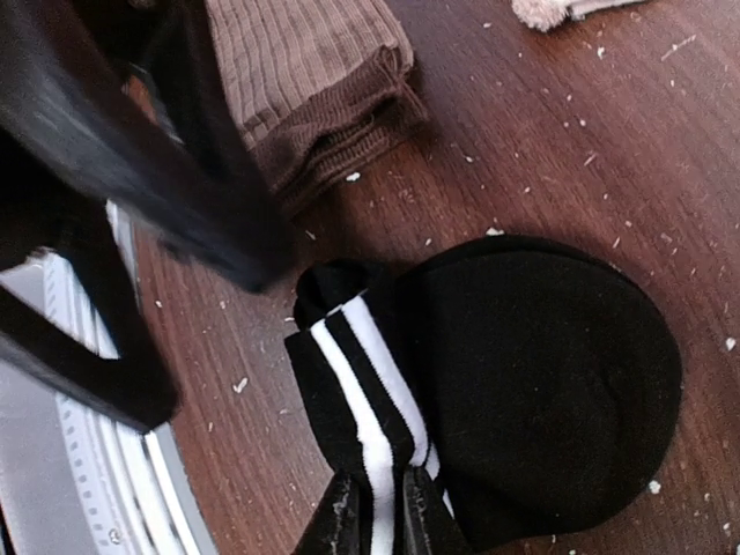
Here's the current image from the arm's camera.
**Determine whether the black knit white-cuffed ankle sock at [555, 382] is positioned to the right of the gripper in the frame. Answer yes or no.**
Yes.

